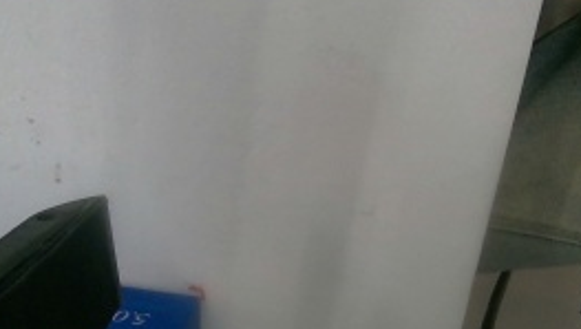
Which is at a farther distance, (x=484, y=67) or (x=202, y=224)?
(x=202, y=224)

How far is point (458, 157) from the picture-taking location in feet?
0.754

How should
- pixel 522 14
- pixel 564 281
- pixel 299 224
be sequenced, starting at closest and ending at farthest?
pixel 522 14 < pixel 299 224 < pixel 564 281

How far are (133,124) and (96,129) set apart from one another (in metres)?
0.020

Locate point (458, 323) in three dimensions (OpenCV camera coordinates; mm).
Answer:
(91, 86, 252)

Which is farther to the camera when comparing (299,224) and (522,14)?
(299,224)

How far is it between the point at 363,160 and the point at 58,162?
155mm

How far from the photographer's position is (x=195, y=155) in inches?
9.48

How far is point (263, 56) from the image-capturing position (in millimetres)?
226

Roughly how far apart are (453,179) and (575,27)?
219 millimetres

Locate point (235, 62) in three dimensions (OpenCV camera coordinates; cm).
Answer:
(-2.6, -4.7, 22.8)

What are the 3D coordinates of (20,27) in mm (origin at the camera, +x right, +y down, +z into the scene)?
(-126, -64, 232)

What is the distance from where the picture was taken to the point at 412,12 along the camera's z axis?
0.708ft

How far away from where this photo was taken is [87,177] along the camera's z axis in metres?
0.249

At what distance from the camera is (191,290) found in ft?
0.854

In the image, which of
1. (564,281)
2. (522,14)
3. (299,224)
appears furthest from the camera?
(564,281)

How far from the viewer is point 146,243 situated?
0.837 feet

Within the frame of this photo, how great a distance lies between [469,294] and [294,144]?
0.402 feet

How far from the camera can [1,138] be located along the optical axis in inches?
9.73

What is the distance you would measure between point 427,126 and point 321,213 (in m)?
0.067

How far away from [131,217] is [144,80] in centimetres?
7.2

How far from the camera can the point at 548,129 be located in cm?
33.9
